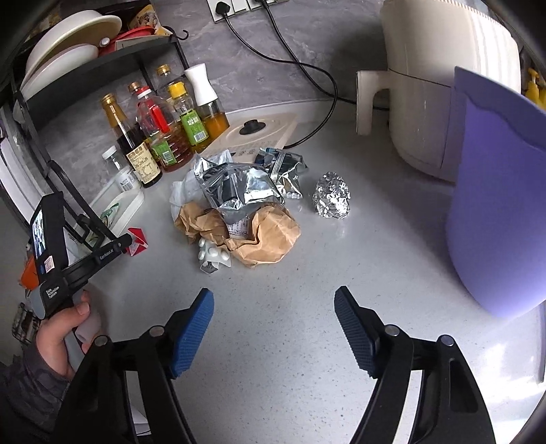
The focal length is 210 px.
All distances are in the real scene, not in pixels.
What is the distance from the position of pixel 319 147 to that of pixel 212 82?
34.0 cm

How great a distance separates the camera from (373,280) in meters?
0.166

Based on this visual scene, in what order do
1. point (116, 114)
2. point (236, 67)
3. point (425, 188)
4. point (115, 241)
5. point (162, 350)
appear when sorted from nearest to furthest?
point (162, 350) < point (115, 241) < point (425, 188) < point (116, 114) < point (236, 67)

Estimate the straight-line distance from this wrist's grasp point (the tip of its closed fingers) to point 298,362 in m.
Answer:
0.066

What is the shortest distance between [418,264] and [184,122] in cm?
50.3

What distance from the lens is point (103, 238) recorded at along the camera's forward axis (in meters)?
0.274

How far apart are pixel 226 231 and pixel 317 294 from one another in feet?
0.350

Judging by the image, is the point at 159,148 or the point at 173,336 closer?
the point at 173,336

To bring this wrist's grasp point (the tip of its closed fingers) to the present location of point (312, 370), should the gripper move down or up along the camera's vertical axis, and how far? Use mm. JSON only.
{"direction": "down", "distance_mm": 66}

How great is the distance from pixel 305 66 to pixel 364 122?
0.659 feet

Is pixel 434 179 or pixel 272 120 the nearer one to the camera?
pixel 434 179

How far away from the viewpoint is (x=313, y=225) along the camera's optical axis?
0.224 m

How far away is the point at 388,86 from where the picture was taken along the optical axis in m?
0.212

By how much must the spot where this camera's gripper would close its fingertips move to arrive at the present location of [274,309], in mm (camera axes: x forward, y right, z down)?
(44, 0, 29)

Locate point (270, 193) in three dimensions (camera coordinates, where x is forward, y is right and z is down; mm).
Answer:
(197, -2, -39)

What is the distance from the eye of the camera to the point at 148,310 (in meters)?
0.201

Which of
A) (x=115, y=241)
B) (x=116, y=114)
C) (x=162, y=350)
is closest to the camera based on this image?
(x=162, y=350)

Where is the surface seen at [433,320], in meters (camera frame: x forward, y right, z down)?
(0.125, 0.133, 0.071)

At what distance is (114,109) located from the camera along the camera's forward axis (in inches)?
11.17

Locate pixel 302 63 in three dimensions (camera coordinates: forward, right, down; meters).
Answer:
(0.303, 0.057, -0.333)

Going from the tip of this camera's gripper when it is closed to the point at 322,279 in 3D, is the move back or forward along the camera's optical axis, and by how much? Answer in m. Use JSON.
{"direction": "forward", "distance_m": 0.052}

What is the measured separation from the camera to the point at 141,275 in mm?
242

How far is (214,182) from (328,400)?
194 mm

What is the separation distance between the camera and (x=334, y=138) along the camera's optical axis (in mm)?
342

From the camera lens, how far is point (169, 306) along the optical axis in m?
0.200

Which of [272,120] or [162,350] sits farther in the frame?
[272,120]

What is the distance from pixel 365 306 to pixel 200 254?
0.538ft
